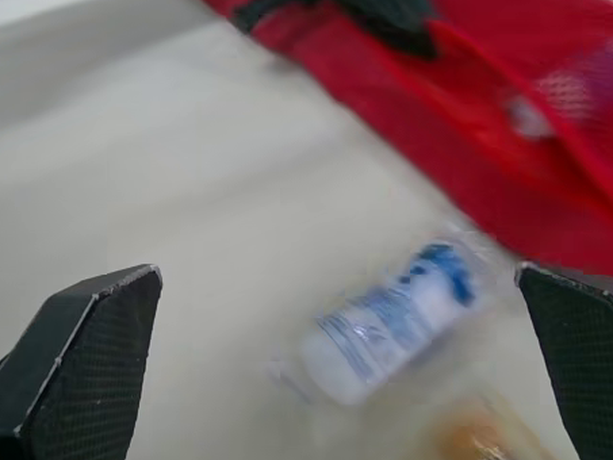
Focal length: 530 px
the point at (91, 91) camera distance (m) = 0.268
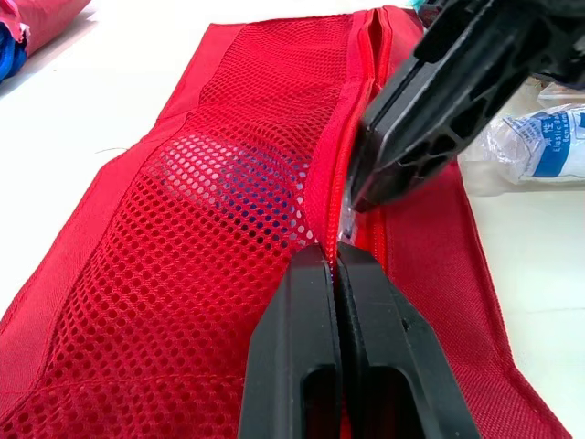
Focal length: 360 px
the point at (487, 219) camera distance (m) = 0.133
